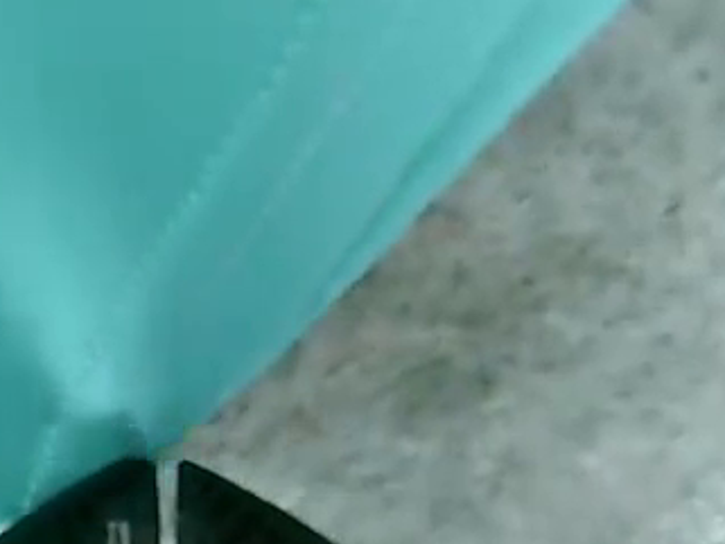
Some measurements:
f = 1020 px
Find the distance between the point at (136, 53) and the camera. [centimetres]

9.9 centimetres.

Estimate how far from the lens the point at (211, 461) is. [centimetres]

14.2 centimetres.

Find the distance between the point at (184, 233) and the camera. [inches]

4.5 inches.

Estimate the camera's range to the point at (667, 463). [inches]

7.1 inches.

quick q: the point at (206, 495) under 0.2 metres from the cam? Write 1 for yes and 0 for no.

1

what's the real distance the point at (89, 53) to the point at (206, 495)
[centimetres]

5.4 centimetres.

